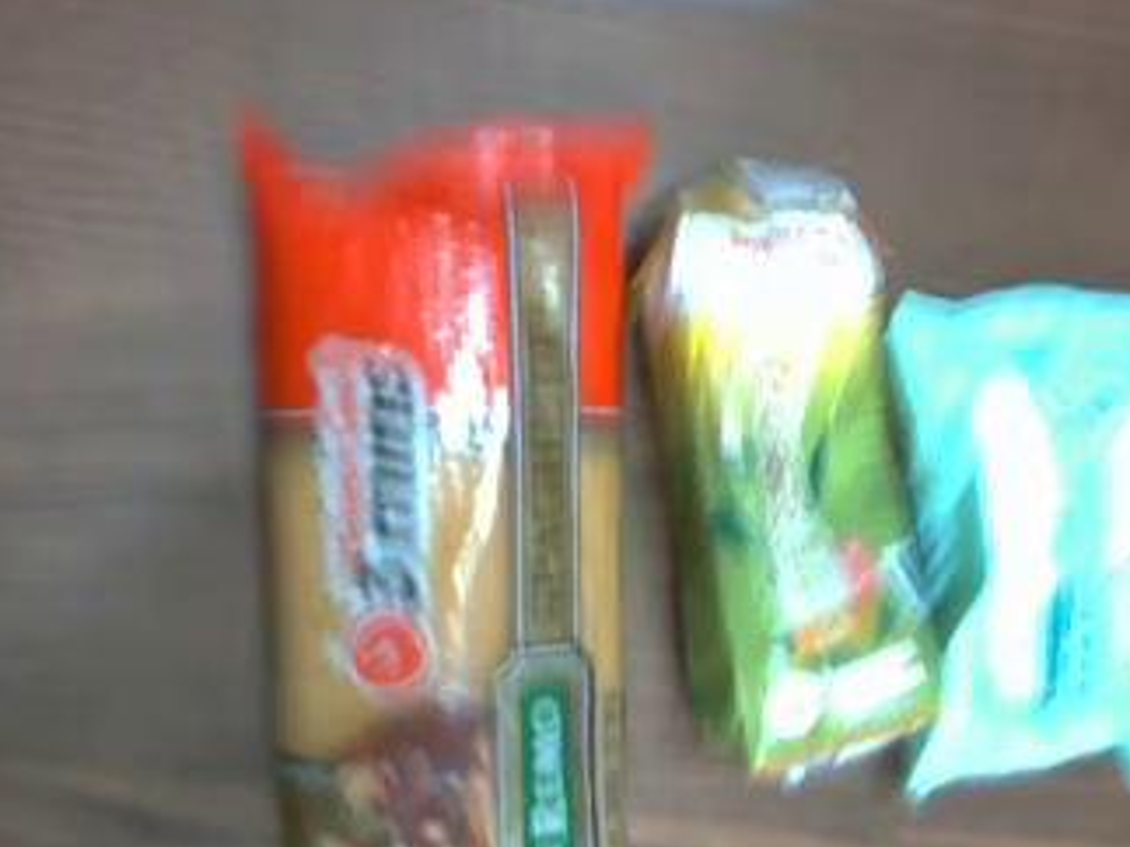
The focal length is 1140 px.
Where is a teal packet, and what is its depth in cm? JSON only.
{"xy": [1033, 362], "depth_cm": 27.7}
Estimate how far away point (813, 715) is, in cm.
26.1
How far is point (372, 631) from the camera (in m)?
0.25
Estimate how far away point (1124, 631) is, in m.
0.29
